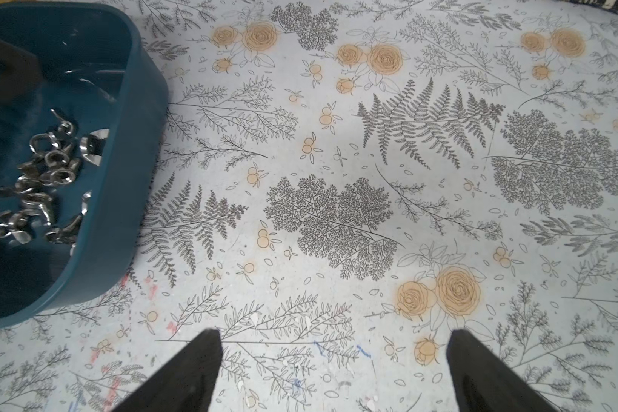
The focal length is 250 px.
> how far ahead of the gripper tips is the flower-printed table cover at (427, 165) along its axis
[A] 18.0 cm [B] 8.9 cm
A
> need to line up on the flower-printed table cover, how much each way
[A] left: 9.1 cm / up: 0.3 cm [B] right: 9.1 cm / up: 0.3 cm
B
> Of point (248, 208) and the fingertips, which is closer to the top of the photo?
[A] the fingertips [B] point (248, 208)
B
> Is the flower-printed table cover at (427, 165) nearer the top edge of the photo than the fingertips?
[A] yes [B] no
A
